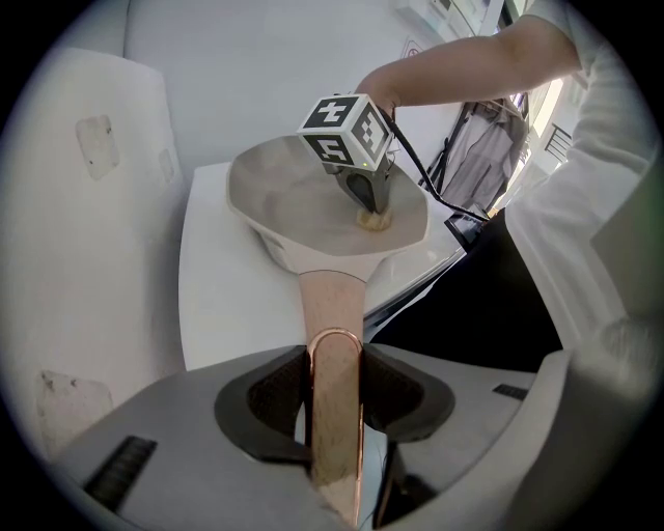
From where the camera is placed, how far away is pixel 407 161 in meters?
0.572

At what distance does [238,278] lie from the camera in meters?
0.147

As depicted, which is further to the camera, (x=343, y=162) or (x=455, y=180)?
(x=455, y=180)

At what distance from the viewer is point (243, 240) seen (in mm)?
175

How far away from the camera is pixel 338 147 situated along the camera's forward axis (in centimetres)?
13.9

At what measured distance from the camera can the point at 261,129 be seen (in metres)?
0.286

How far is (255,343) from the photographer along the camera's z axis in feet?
0.387

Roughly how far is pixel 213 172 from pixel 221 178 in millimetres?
43

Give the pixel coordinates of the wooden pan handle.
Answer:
(333,306)

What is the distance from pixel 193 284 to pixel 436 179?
99.9 cm

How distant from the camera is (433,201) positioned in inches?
18.13

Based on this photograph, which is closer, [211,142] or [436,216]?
[211,142]

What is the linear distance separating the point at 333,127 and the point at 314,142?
0.036 meters

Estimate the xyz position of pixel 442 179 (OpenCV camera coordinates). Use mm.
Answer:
(571, -452, 661)

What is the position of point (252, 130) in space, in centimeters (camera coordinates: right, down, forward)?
(-19.3, -32.4, 27.7)

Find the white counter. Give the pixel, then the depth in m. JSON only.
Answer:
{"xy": [224, 302], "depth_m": 0.130}

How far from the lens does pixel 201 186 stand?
0.217m

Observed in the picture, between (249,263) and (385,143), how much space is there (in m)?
0.204

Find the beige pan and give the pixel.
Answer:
(286, 197)

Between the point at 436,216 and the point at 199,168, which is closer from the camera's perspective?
the point at 199,168
